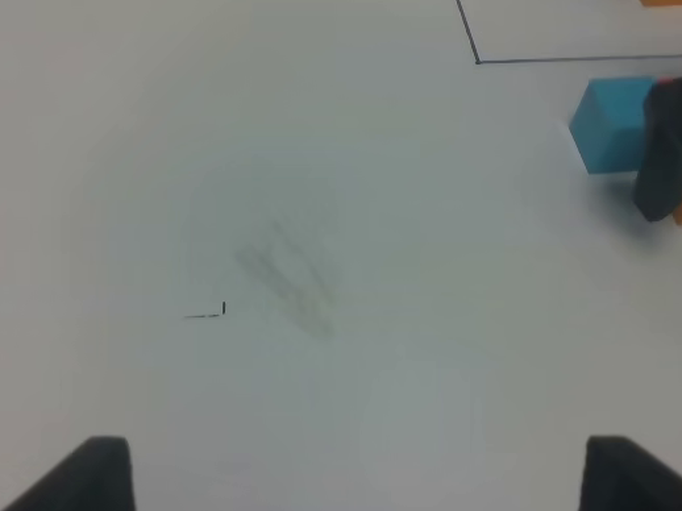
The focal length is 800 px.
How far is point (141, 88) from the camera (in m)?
0.48
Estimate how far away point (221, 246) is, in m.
0.41
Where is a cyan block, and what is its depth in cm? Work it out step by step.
Position in the image: (606, 125)
Opposite edges: (601, 173), (616, 78)
Size in pixels = sqrt((616 - 601)^2 + (173 - 78)^2) = 96 px
Real size ≈ 5.3 cm
Distance = focal length * real size / size in pixels = 800 * 5.3 / 96 = 44.2 cm
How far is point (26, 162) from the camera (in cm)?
43.9
